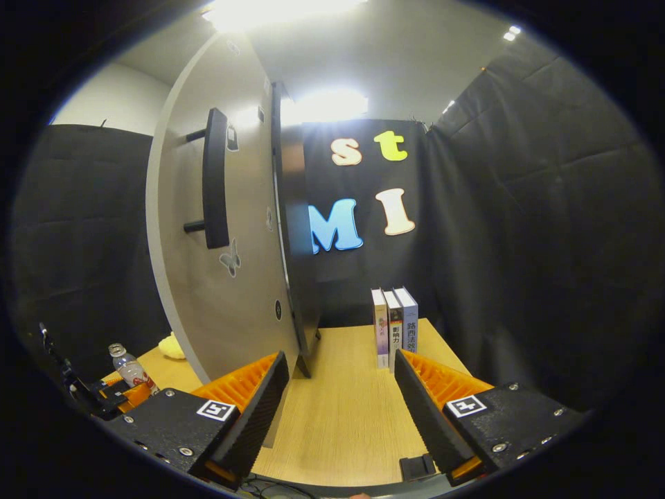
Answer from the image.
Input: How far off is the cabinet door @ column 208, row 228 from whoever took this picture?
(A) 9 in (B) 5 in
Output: B
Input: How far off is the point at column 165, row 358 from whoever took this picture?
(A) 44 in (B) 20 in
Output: B
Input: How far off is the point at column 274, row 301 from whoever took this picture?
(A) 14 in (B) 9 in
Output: A
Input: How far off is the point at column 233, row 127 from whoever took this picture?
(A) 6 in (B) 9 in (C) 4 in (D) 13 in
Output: B
